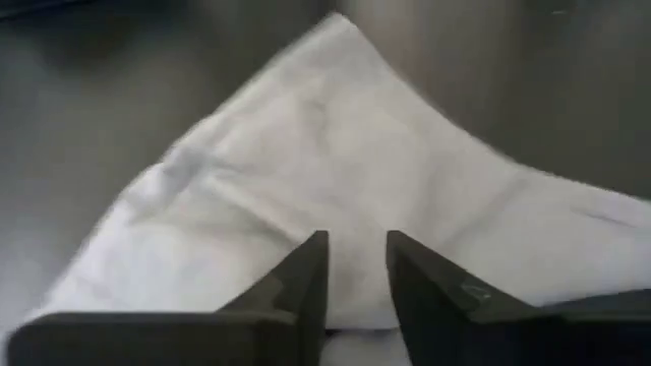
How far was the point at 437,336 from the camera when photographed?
66 millimetres

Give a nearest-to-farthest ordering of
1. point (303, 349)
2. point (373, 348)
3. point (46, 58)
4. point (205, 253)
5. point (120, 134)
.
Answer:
point (303, 349) < point (373, 348) < point (205, 253) < point (120, 134) < point (46, 58)

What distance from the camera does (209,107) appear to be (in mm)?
218

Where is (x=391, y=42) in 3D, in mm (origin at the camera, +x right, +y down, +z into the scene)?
(42, -97, 219)

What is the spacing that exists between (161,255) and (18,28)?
260 mm

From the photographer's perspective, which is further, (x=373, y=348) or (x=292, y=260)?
(x=373, y=348)

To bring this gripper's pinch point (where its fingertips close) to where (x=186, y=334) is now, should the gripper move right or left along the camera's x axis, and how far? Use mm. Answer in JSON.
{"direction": "left", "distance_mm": 25}

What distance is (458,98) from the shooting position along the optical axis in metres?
0.196

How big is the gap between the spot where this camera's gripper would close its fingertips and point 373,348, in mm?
69

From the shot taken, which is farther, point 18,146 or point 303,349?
point 18,146

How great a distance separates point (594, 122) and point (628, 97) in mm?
26

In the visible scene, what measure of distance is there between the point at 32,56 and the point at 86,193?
149 millimetres

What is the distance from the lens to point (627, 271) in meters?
0.147

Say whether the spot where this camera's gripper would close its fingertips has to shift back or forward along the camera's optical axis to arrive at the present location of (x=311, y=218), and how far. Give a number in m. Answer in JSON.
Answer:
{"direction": "forward", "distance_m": 0.068}

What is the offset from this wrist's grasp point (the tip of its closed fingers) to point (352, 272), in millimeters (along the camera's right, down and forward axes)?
(2, 23, 52)

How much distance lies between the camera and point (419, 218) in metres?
0.172

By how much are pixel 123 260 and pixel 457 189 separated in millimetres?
185

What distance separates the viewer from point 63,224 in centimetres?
19.9

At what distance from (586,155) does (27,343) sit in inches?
8.66

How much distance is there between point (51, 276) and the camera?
187mm

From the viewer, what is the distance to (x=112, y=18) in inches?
10.48

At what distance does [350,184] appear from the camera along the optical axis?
0.182 meters

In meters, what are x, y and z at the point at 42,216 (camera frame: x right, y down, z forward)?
(-0.178, 0.017, 0.203)

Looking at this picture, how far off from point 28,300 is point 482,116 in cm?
27.7

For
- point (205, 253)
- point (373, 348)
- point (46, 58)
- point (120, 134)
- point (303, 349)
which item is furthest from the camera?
point (46, 58)

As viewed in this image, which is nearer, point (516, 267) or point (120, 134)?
point (516, 267)

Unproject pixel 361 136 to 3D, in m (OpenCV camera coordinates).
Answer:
(0.019, -0.030, 0.192)
